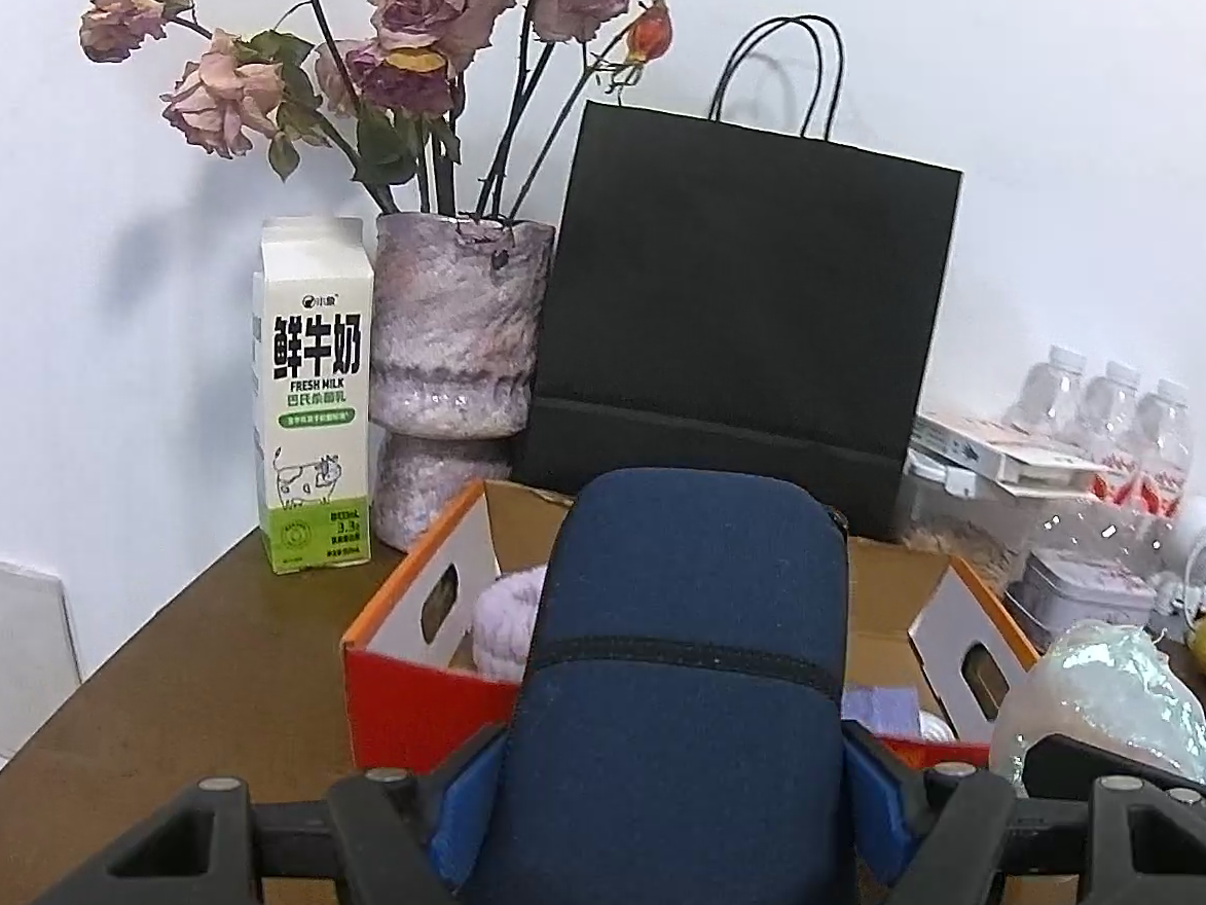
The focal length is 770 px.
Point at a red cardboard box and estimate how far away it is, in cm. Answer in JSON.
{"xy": [416, 699], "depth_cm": 29.0}
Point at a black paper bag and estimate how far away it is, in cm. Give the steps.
Location: (741, 296)
Endpoints: (548, 289), (926, 358)
Size in pixels = √((926 − 548)² + (358 − 289)²) = 384 px
Physical size ≈ 24.9 cm
Distance = focal length × physical size / size in pixels = 770 × 24.9 / 384 = 49.9 cm
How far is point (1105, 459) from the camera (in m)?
0.570
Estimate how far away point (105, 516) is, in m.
0.639
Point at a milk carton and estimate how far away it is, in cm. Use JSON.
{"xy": [314, 291], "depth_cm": 41.7}
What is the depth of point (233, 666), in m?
0.370
